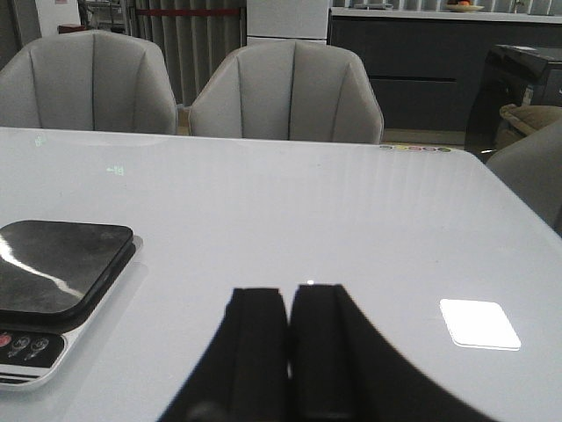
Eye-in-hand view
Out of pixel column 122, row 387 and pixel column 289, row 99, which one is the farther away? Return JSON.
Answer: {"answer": "pixel column 289, row 99"}
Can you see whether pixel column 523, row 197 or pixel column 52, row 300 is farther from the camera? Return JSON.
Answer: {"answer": "pixel column 523, row 197"}
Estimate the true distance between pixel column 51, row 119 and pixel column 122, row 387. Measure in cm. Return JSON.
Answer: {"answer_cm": 103}
